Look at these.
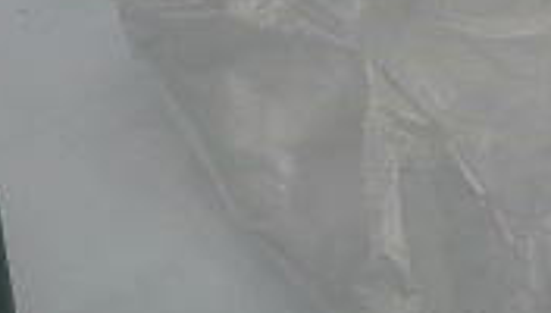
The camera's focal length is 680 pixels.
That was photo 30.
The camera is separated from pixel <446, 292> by 124mm.
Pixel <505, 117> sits 152mm from the camera.
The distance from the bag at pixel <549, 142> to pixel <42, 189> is 123mm.
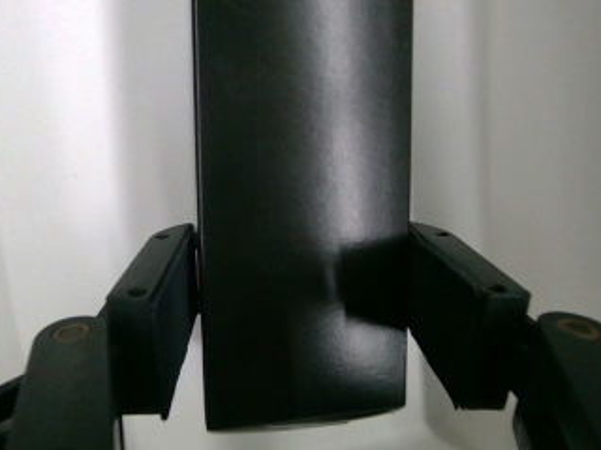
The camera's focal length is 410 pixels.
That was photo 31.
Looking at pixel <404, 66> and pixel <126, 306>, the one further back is pixel <404, 66>.
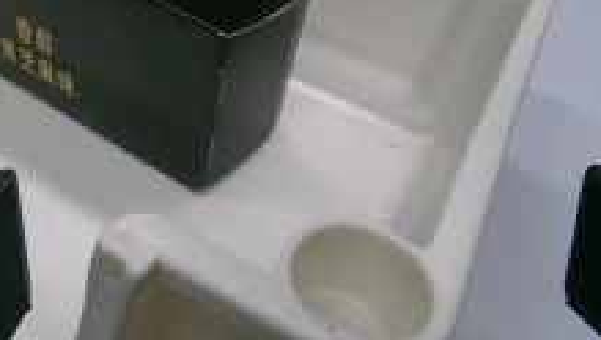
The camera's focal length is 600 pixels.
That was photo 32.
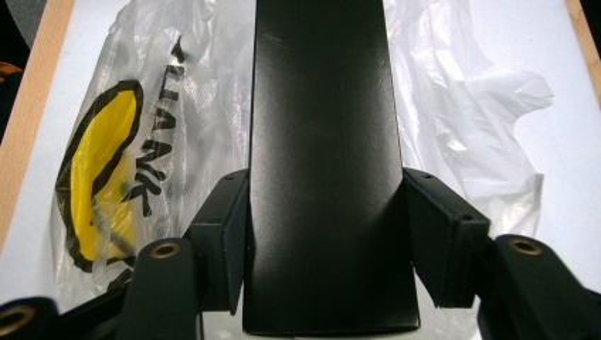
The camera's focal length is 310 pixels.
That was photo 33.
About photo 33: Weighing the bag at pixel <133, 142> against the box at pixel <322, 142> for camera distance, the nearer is the box.
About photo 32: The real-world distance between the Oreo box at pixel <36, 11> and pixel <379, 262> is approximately 141mm.
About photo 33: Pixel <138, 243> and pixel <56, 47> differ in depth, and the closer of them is pixel <138, 243>.
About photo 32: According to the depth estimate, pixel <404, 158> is 216mm from the camera.
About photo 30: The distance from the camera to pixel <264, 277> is 151mm.
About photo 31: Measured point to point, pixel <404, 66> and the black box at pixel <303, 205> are 36mm apart.
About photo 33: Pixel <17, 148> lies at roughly 202mm from the camera.
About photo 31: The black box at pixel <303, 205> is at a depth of 85mm.
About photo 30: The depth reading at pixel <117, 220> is 166mm.
